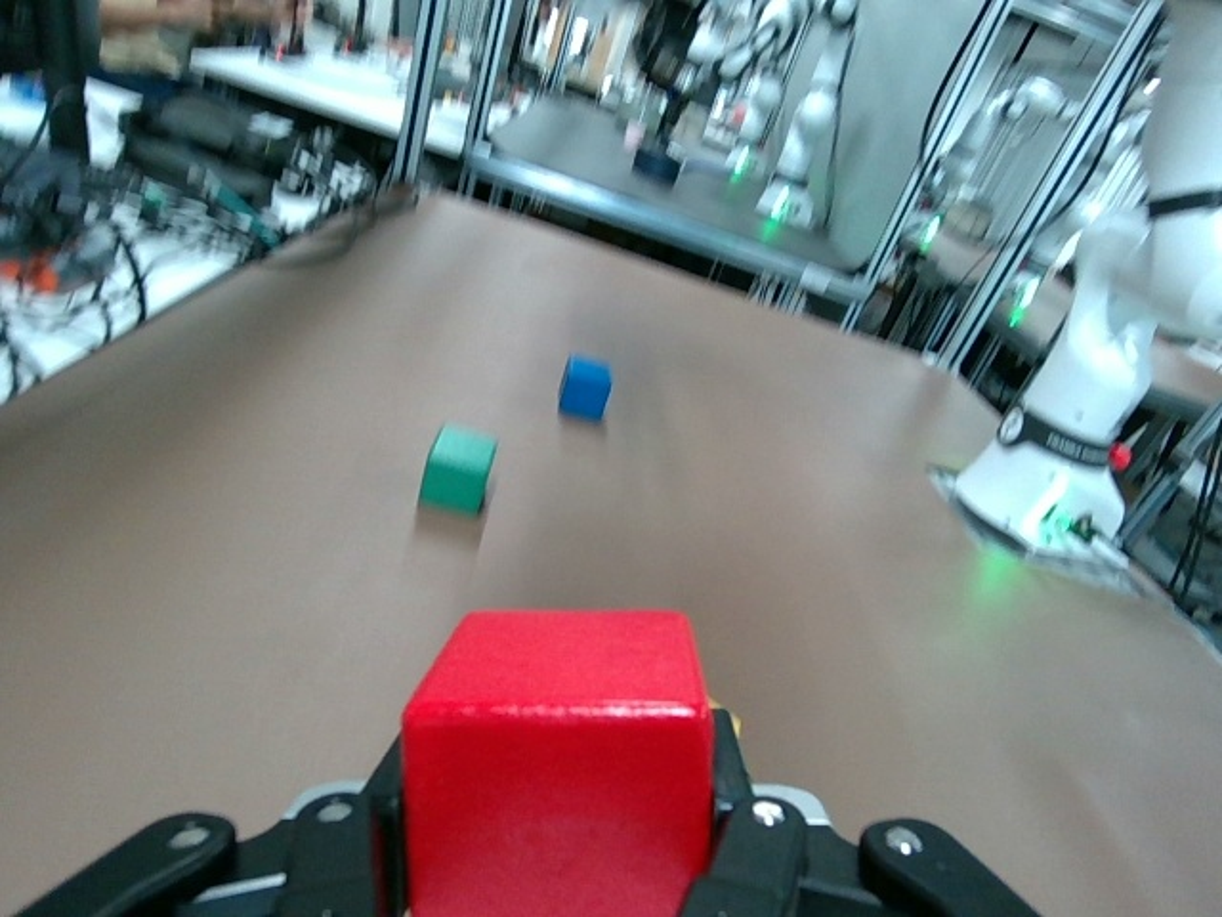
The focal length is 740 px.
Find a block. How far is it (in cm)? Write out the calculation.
Position in the image: (558, 726)
Edges: (405, 764), (711, 764)
Span in the image = 711 - 405 = 306 px
Real span ≈ 4.8 cm
Depth = focal length · real span / span in the image = 740 · 4.8 / 306 = 11.6 cm
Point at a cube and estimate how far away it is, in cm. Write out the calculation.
Position in the image: (587, 377)
Edges: (578, 415), (593, 360)
Span in the image = √((593 - 578)² + (415 - 360)²) = 57 px
Real span ≈ 6.4 cm
Depth = focal length · real span / span in the image = 740 · 6.4 / 57 = 83.1 cm
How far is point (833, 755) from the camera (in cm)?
51.8
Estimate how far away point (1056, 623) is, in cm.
78.1
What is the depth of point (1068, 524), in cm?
90.2
